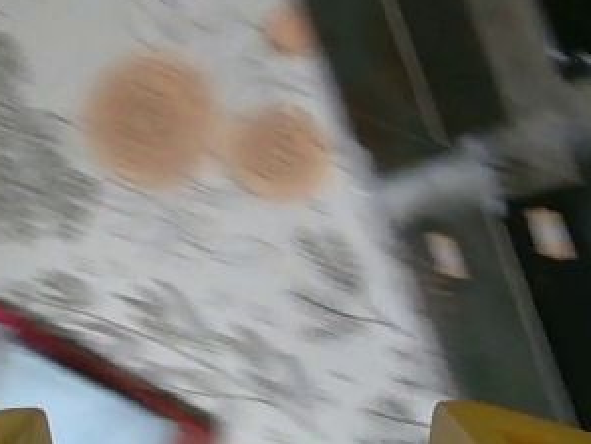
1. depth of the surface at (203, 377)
Roughly 24.3 cm.
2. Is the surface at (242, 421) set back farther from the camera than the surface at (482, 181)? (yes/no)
yes
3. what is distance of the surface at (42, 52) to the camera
Roughly 24.2 cm.
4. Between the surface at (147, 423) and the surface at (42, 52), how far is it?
They're about 12.3 cm apart.
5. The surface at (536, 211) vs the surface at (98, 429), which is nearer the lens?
Should be the surface at (536, 211).
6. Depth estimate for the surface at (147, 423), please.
The camera is 24.6 cm from the surface at (147, 423).
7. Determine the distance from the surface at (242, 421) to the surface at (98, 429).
Looks like 4.7 cm.
